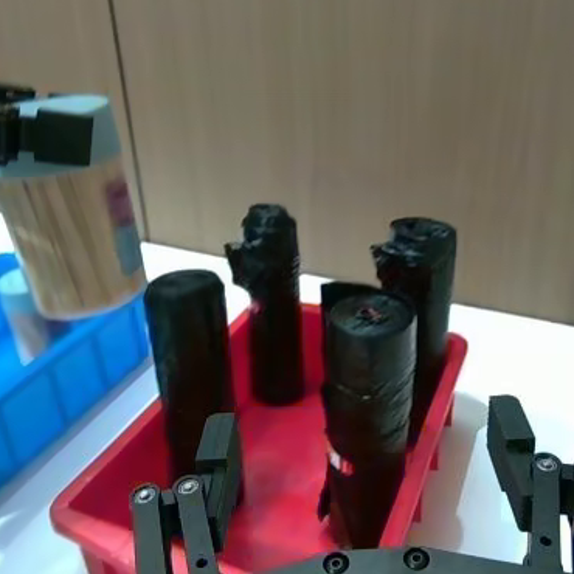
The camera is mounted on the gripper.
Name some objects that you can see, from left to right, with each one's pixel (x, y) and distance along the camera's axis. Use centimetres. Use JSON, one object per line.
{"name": "black wrapped cylinder", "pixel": [185, 309], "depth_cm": 32.8}
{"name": "black wrapped cylinder", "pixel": [266, 262], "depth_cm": 43.5}
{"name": "black wrapped cylinder", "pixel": [366, 391], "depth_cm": 30.6}
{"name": "black wrapped cylinder", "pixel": [416, 262], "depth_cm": 39.3}

